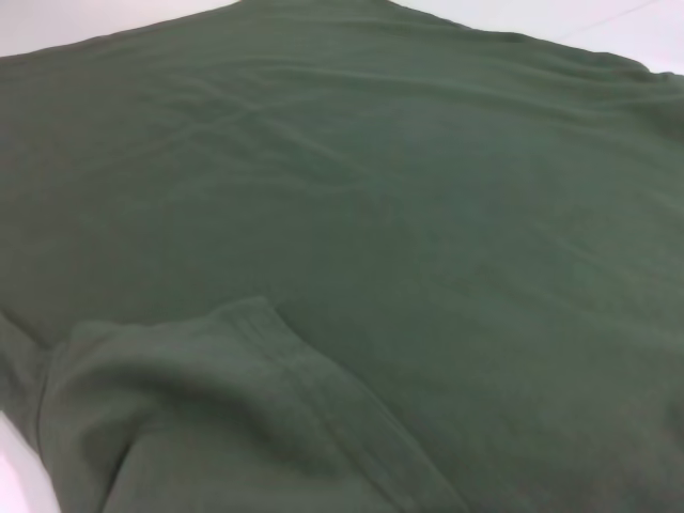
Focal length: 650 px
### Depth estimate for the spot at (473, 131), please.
430 millimeters

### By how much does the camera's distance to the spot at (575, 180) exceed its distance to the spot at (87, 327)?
86 millimeters

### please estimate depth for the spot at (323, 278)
311 millimeters

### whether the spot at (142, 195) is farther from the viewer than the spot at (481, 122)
no

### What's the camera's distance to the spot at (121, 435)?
240 millimeters

